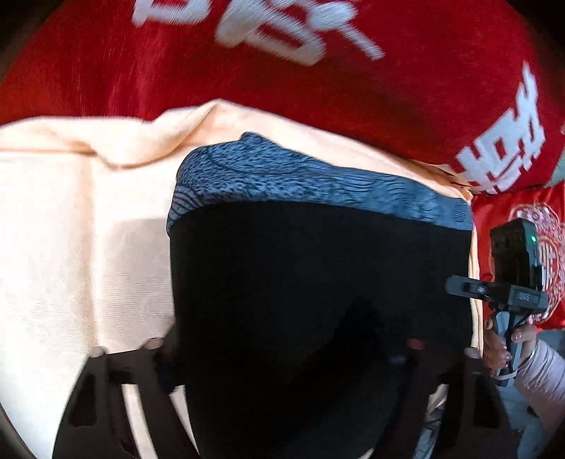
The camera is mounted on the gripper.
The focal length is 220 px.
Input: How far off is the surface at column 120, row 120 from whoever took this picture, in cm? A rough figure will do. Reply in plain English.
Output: Measured from the camera, the surface at column 120, row 120 is 11 centimetres away.
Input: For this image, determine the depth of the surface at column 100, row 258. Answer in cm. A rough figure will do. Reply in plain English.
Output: Along the camera's viewing axis, the surface at column 100, row 258 is 11 centimetres out.
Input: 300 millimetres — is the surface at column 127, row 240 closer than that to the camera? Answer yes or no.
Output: Yes.
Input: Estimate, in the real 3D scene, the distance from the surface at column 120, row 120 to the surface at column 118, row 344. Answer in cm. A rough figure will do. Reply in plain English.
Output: The vector from the surface at column 120, row 120 to the surface at column 118, row 344 has a length of 16 centimetres.
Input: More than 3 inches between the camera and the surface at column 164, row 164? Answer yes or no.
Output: Yes.
